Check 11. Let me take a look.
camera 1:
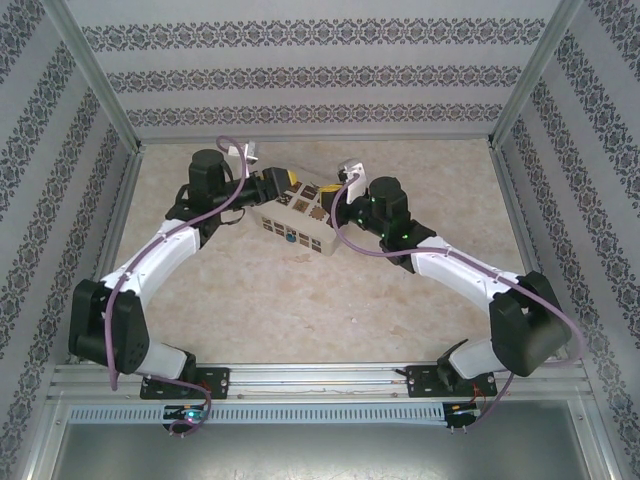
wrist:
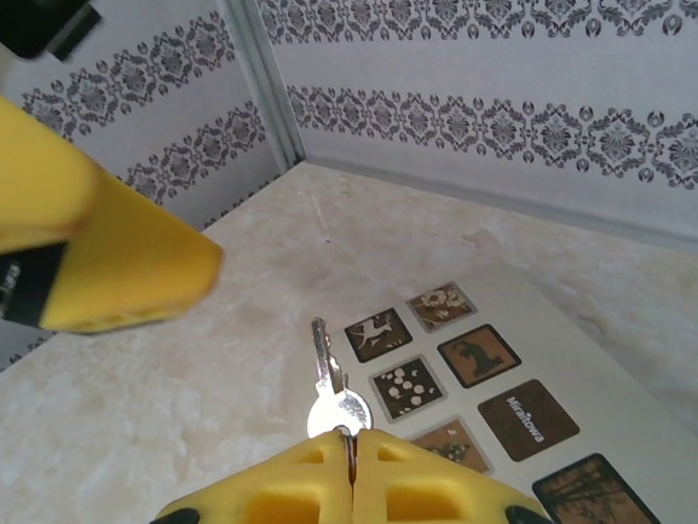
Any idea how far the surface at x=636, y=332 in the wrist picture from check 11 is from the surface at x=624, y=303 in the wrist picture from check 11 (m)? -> 0.033
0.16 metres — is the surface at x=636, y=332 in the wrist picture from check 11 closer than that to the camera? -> No
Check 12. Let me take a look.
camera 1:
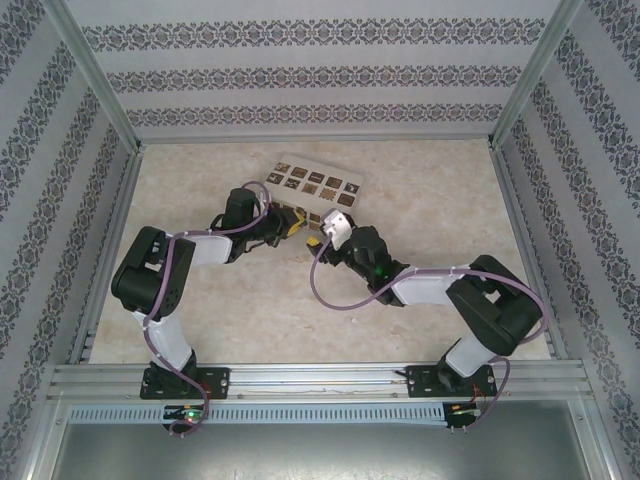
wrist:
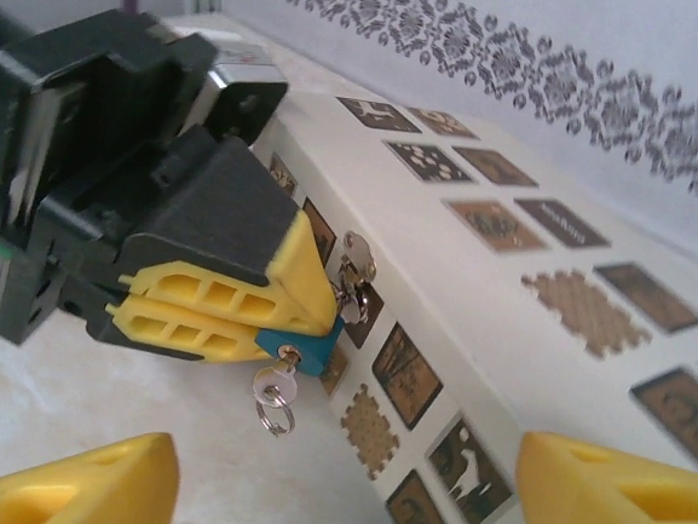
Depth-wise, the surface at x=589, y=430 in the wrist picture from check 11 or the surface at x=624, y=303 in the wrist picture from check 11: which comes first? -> surface at x=589, y=430 in the wrist picture from check 11
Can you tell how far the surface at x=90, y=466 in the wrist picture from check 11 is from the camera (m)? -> 0.407
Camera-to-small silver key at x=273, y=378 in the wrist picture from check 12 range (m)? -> 0.146
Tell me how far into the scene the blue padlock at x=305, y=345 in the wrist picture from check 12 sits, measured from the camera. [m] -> 0.154
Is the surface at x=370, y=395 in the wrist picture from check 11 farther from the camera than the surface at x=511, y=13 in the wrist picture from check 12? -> No
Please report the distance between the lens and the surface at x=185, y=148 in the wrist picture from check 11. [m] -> 0.711
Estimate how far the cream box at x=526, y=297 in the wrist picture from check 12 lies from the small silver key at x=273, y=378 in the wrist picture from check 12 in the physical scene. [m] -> 0.092
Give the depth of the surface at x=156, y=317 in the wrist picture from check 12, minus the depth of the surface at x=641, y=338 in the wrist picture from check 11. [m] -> -0.227
